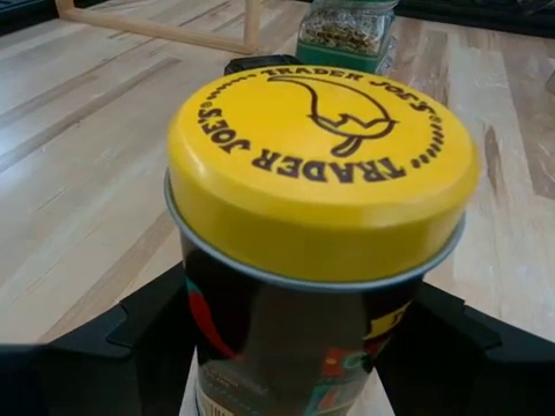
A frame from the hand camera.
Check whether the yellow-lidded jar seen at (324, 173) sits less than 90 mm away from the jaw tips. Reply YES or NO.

YES

